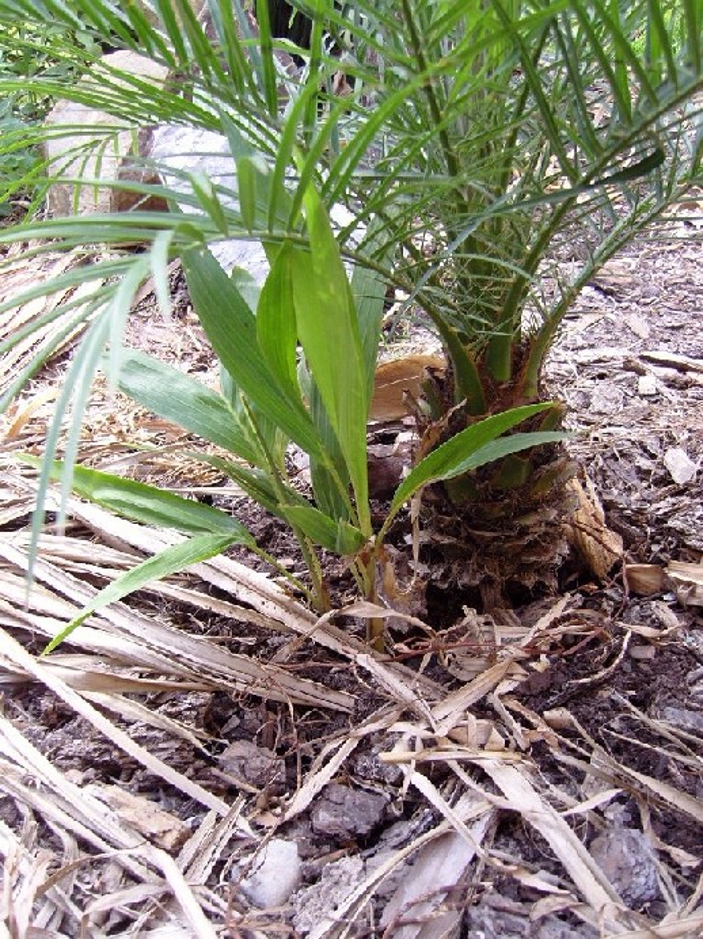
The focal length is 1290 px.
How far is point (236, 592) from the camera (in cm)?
119.3
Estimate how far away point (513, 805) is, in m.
0.959
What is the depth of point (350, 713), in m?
1.074
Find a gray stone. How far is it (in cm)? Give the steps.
Location: (627, 865)
Edge pixels: (608, 829), (650, 901)
Size in pixels = sqrt((650 - 608)^2 + (901 - 829)^2) = 83 px
Real size: about 5.9 cm
Depth = focal length * real size / size in pixels = 1290 * 5.9 / 83 = 91.7 cm
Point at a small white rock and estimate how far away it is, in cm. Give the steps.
Location: (273, 874)
Edge pixels: (257, 905), (291, 841)
Size in pixels = sqrt((291 - 257)^2 + (905 - 841)^2) = 72 px
Real size: about 5.3 cm
Depth = focal length * real size / size in pixels = 1290 * 5.3 / 72 = 95.0 cm
